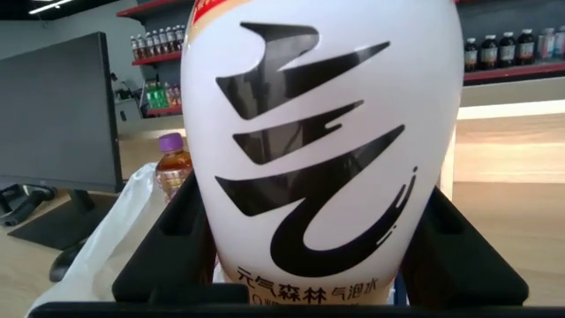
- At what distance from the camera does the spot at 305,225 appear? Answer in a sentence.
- From where the picture was taken, the spot at 305,225 is about 6.7 cm away.
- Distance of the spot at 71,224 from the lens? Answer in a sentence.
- The spot at 71,224 appears at a camera distance of 64.2 cm.
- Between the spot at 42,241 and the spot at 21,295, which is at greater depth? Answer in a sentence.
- Between the spot at 42,241 and the spot at 21,295, the more distant from the lens is the spot at 42,241.
